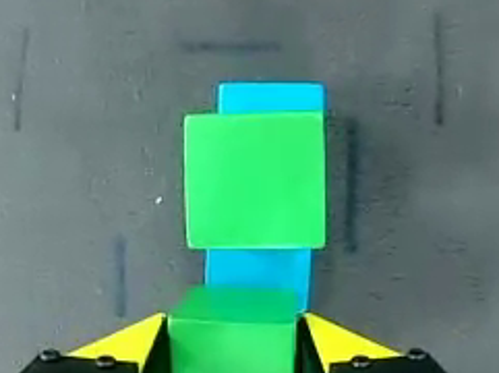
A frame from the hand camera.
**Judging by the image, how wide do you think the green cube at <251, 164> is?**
3.0 centimeters

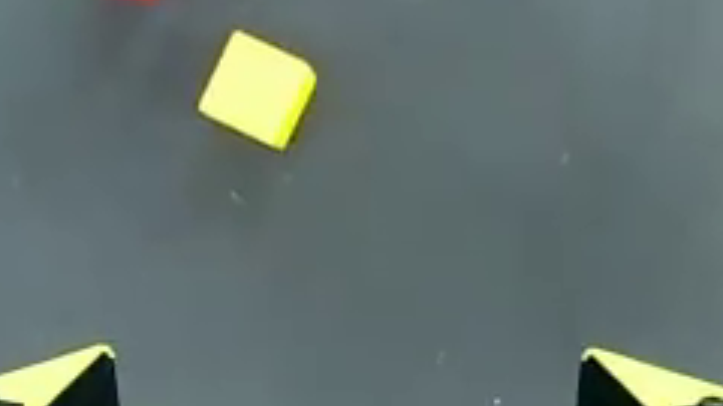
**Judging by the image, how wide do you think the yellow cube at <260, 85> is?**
3.5 centimeters

